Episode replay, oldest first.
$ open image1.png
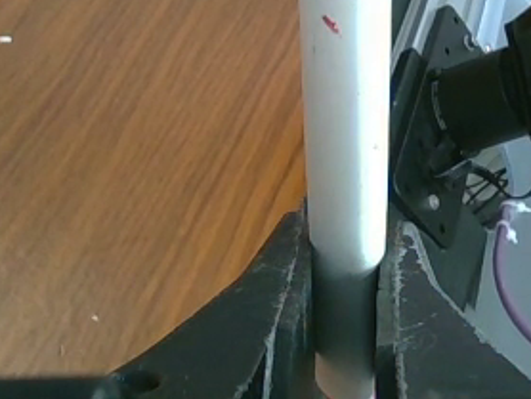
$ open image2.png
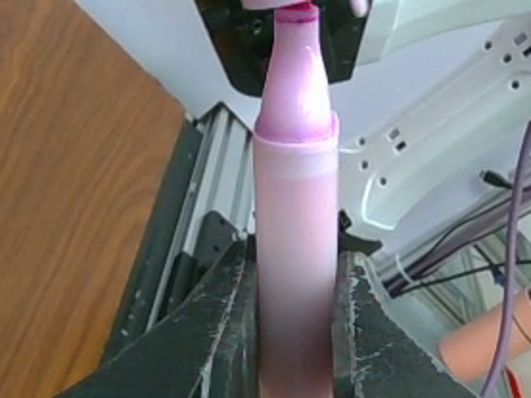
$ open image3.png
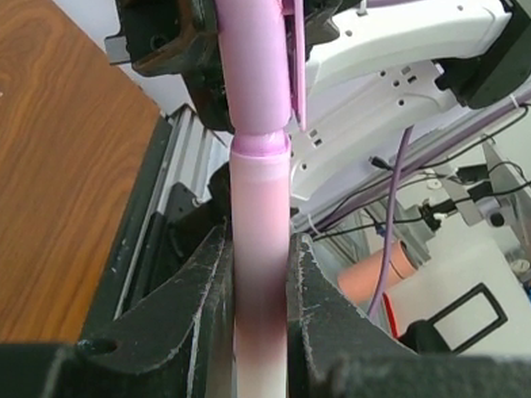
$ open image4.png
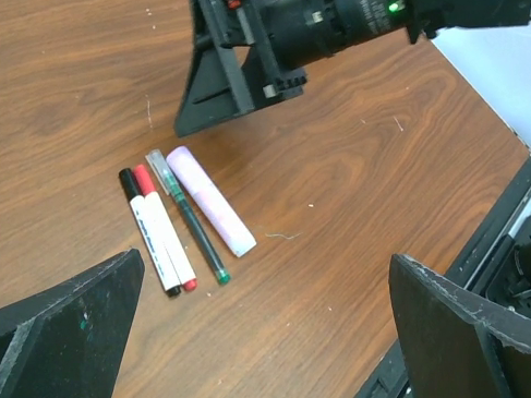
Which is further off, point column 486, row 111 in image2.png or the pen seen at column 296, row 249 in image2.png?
Looks like point column 486, row 111 in image2.png.
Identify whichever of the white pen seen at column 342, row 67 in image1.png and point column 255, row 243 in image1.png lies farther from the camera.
That's point column 255, row 243 in image1.png.
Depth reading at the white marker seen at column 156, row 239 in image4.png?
About 371 mm from the camera.
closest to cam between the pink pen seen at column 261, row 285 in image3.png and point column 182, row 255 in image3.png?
Looks like the pink pen seen at column 261, row 285 in image3.png.
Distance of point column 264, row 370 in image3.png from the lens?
144 mm.
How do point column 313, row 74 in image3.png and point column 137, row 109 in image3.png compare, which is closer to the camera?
The nearer one is point column 313, row 74 in image3.png.
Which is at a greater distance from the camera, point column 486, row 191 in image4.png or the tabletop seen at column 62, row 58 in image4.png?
Point column 486, row 191 in image4.png is deeper.
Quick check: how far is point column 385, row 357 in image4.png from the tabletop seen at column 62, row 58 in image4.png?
They're about 434 mm apart.
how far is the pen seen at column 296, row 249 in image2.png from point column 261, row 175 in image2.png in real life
Best guess: 14 mm.
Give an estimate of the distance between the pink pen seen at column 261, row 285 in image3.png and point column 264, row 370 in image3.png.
26 mm
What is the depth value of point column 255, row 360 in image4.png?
Somewhere near 367 mm.
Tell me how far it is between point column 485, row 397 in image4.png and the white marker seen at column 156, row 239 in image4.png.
It's about 325 mm.
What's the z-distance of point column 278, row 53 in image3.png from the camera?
I'd say 105 mm.
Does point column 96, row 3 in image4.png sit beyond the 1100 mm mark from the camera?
no
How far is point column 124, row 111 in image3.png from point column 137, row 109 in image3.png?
35 mm or so.
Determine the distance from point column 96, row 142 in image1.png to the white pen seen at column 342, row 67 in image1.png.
Straight line: 235 mm.
